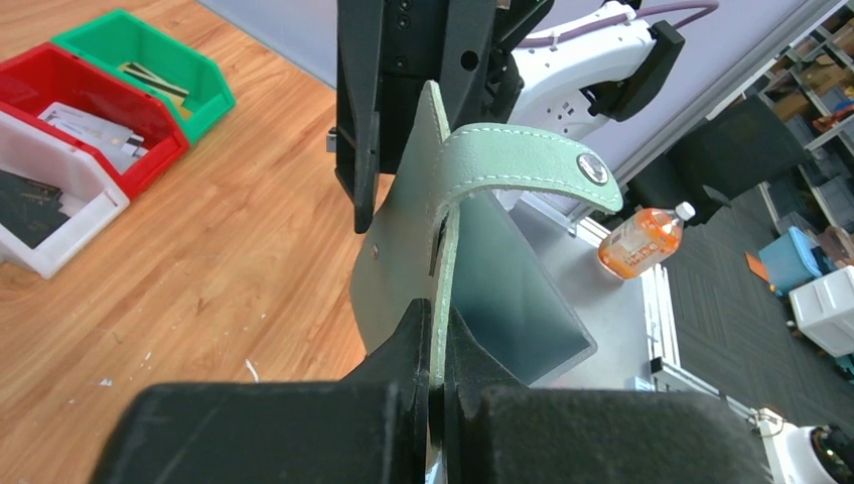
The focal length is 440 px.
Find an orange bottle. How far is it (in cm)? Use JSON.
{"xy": [645, 241], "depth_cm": 86.1}
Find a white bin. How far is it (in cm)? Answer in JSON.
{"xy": [36, 156], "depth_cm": 46.6}
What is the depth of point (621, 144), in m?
0.839
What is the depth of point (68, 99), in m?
0.552
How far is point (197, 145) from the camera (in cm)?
62.7
